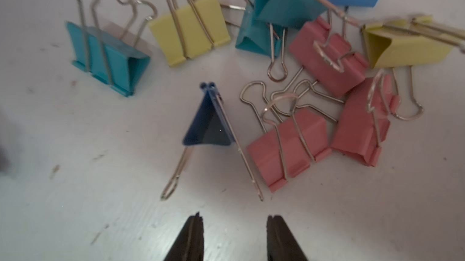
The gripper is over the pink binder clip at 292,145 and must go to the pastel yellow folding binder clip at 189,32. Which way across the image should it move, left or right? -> left
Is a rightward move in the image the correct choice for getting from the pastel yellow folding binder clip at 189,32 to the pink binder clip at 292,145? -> yes
